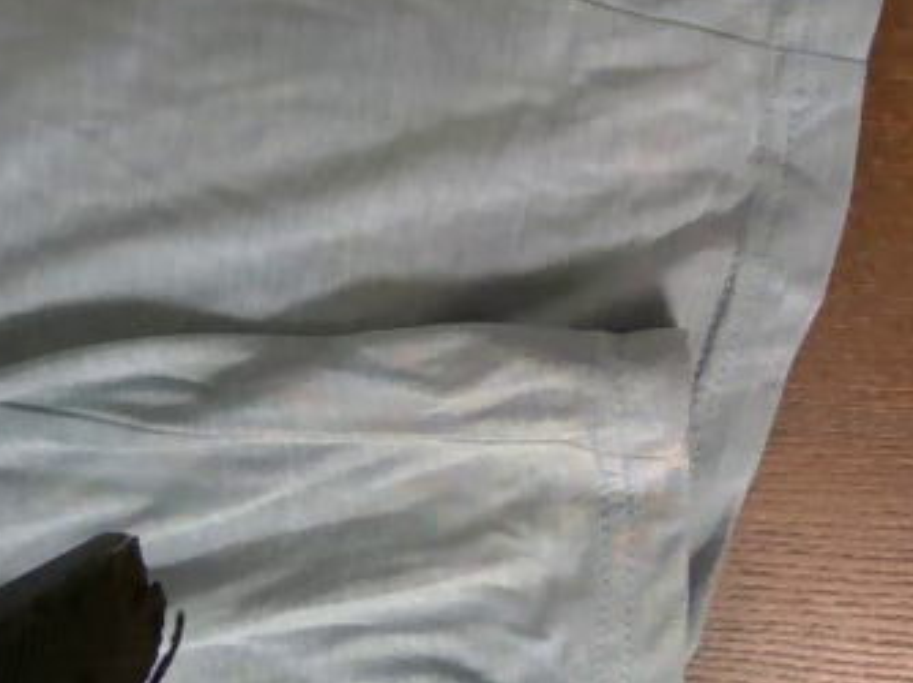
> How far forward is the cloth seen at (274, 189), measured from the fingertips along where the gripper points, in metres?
Roughly 0.122 m.
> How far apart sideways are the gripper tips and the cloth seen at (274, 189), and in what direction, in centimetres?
6.7 cm to the left.
